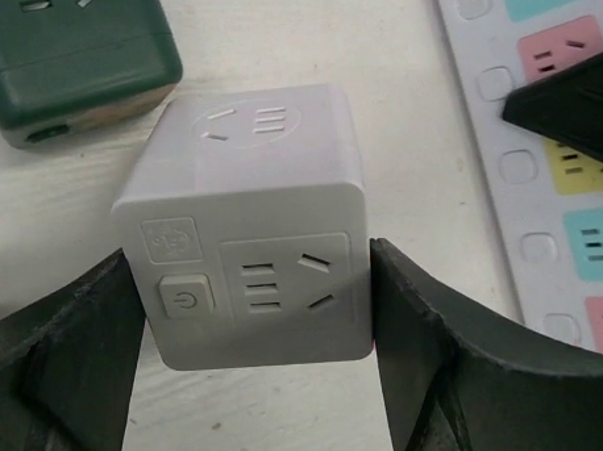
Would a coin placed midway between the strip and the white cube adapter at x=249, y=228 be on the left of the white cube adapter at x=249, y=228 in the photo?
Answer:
No
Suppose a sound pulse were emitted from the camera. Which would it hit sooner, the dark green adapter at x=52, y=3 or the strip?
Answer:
The dark green adapter
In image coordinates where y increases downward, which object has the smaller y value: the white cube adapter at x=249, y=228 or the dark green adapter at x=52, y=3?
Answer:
The dark green adapter
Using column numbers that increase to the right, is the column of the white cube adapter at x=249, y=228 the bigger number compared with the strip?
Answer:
No
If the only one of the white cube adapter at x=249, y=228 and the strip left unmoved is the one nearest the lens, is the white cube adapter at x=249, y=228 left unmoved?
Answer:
Yes
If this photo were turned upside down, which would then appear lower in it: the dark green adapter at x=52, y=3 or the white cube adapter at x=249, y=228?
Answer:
The dark green adapter
